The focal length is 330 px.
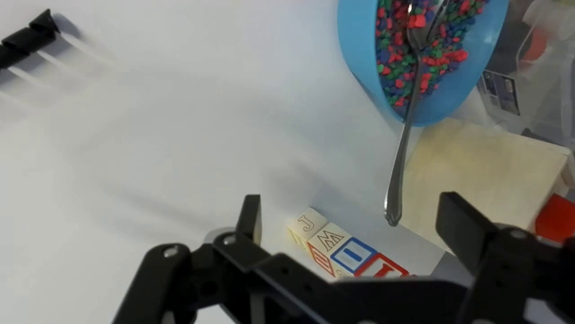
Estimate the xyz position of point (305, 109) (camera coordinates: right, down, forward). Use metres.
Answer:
(0.013, -0.046, 0.279)

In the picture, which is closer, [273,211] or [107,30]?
[107,30]

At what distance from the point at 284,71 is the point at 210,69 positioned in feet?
0.20

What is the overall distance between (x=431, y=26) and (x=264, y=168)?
0.18 m

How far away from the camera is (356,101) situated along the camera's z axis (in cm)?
31.4

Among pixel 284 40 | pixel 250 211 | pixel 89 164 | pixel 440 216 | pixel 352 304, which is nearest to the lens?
pixel 352 304

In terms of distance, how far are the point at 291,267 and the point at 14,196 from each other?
0.17 meters

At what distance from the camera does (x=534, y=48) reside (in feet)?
1.18

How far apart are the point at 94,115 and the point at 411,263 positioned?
50.1 cm

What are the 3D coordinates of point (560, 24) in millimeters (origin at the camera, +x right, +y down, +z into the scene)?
(322, -166, 393)

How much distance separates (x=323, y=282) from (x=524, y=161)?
326 mm

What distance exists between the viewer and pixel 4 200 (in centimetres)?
17.5

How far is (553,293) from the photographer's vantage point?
0.11 meters

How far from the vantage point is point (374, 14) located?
0.20 meters

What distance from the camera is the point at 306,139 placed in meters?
0.29

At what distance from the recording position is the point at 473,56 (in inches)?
12.20

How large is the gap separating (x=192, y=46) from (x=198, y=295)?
0.15 meters

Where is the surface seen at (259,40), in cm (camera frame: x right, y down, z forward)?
(-2.1, -8.6, 23.0)

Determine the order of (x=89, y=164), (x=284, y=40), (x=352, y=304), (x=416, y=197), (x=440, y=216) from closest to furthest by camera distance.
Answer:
(x=352, y=304) → (x=440, y=216) → (x=89, y=164) → (x=284, y=40) → (x=416, y=197)

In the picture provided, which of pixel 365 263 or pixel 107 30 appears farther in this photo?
pixel 365 263

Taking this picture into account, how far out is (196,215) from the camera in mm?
252

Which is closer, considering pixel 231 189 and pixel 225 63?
pixel 225 63

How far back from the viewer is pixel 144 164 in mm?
213
